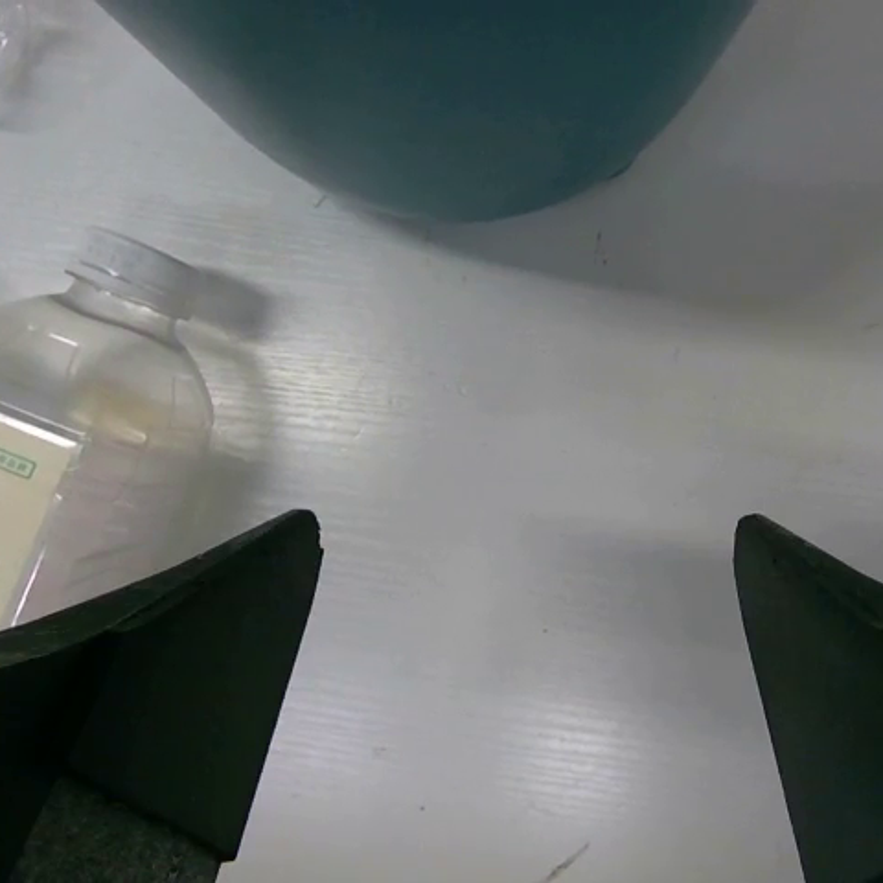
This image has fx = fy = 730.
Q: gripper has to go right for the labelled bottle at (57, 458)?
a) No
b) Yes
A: a) No
